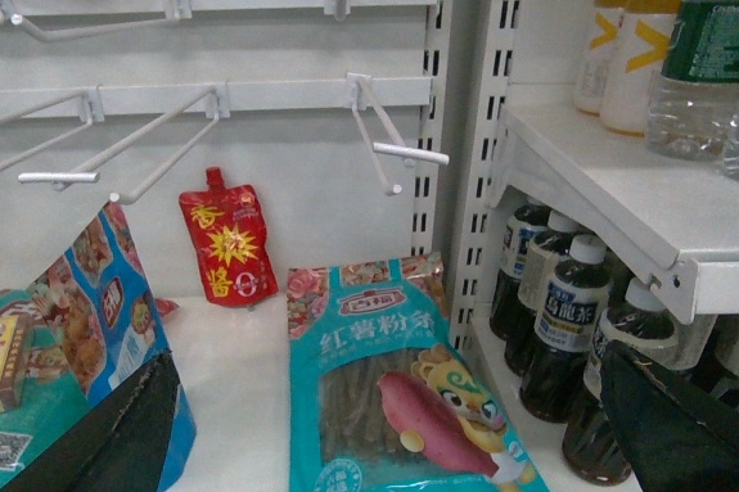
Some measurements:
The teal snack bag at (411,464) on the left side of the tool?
no
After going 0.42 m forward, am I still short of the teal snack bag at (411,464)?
no
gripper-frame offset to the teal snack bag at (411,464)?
0.050 m right, then 0.275 m down, then 0.192 m forward
